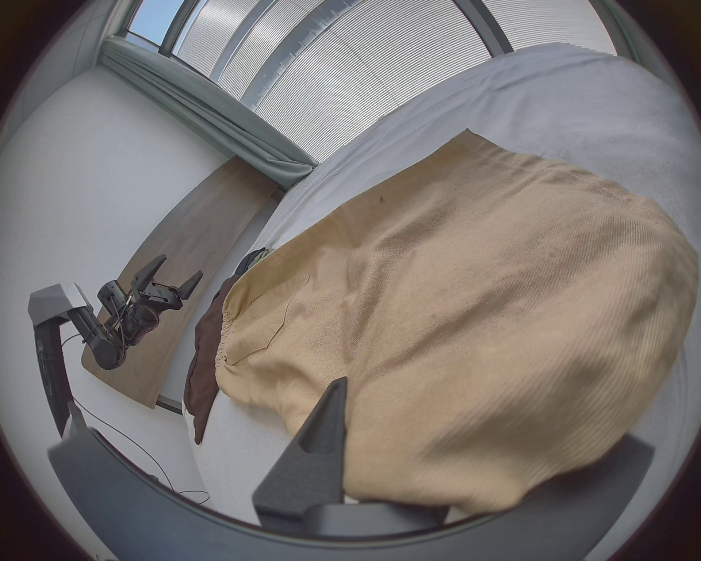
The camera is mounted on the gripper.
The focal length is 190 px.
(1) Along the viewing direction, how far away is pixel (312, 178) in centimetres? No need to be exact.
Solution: 88 cm
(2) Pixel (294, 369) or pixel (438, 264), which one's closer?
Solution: Pixel (438, 264)
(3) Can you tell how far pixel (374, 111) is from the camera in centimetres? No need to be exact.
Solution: 84 cm
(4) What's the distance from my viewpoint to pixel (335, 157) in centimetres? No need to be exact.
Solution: 84 cm
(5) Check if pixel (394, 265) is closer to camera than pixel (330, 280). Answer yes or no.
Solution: Yes
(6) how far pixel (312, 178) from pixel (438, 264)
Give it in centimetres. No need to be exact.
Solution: 94 cm
